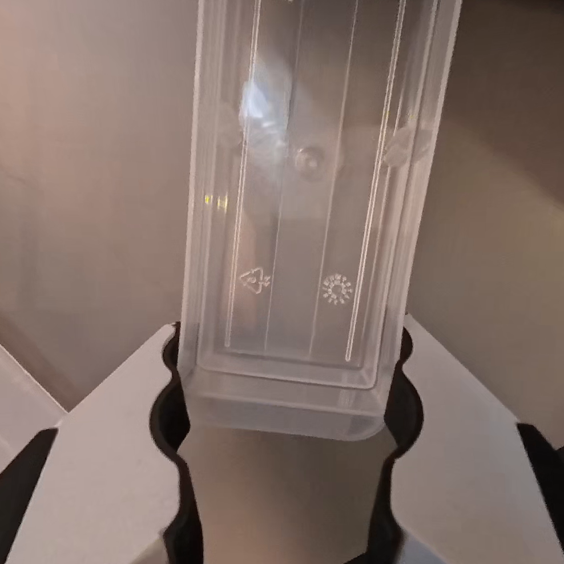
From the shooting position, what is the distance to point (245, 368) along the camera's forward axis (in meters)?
0.123

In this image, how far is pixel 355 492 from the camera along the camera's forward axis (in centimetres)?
19.8

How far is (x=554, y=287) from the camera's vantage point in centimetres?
19.9

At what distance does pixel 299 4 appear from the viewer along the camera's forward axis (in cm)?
13.5

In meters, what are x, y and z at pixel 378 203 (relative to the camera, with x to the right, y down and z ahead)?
(0.029, -0.021, 0.146)

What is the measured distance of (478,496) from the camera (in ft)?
0.228

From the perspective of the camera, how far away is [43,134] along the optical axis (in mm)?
167

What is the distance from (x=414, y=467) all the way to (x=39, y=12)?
0.571 feet

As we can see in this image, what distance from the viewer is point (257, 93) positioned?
0.440 ft

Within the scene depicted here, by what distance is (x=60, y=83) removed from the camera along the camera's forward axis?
16.6cm

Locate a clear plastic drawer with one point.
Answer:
(321, 116)

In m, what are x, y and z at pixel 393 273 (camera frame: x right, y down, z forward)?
(0.029, -0.001, 0.122)
